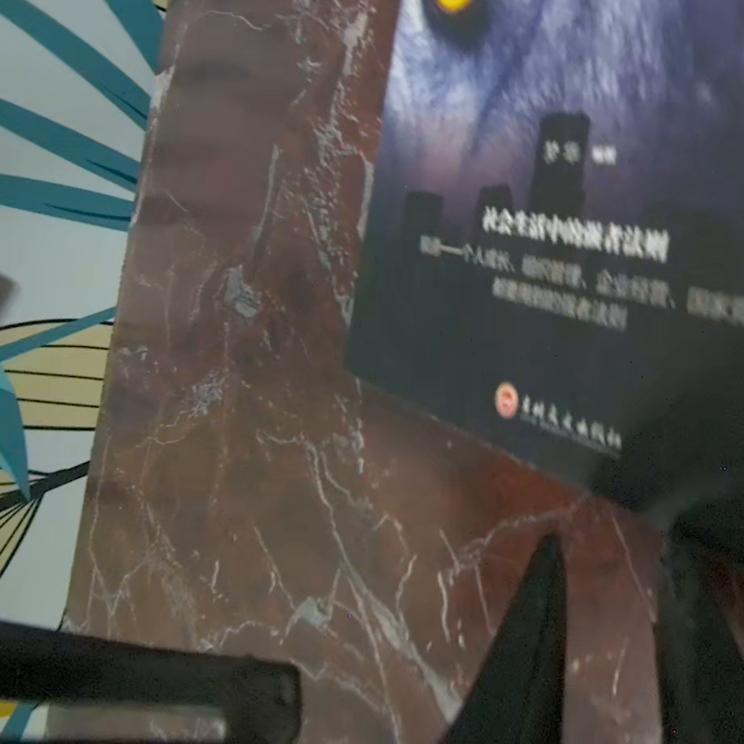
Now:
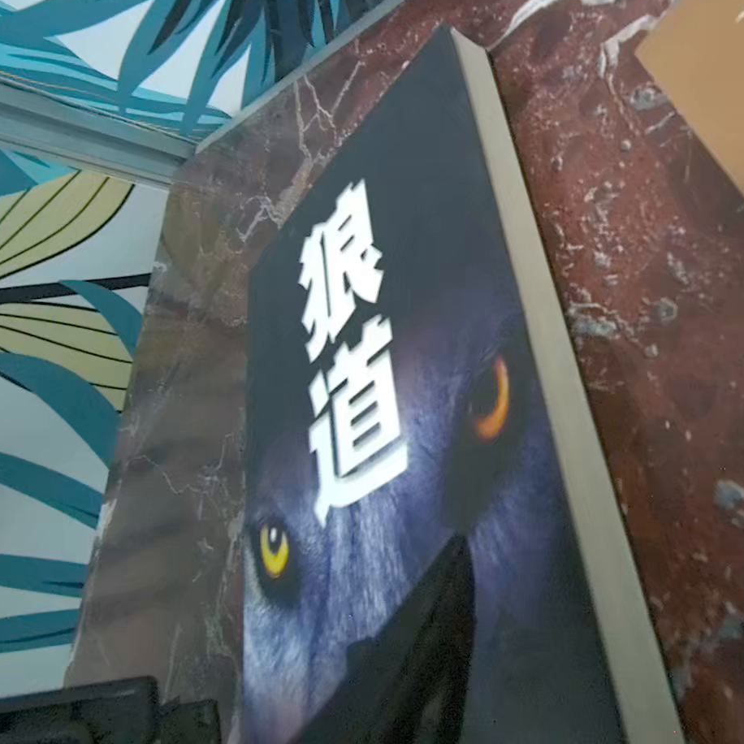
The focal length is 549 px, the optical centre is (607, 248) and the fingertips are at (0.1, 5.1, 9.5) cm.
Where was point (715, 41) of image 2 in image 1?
out of view
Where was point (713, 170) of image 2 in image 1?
out of view
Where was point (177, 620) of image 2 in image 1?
[275, 145]
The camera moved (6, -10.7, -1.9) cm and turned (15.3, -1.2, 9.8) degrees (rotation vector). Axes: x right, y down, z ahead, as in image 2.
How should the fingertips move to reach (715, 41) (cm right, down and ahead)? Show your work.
Same point in image 1: out of view, so can't triangulate
Depth ≈ 11.1 cm
Right of the camera ≈ 2.2 cm
Down from the camera ≈ -3.9 cm
Offset = (right, down, depth) - fingertips = (2.2, -3.9, 11.1) - (0.1, 5.1, 9.5) = (2.1, -9.0, 1.6) cm
Between the fingers? no
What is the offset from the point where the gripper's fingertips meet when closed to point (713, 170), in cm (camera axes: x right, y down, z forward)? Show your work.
Same point in image 1: out of view, so can't triangulate
Depth ≈ 12.1 cm
Right of the camera = (x - centre x) · depth / focal length = (713 - 607) · 12.1 / 549 = 2.3 cm
Down from the camera = (y - centre y) · depth / focal length = (170 - 248) · 12.1 / 549 = -1.7 cm
Offset = (right, down, depth) - fingertips = (2.3, -1.7, 12.1) - (0.1, 5.1, 9.5) = (2.2, -6.8, 2.6) cm
Between the fingers? no
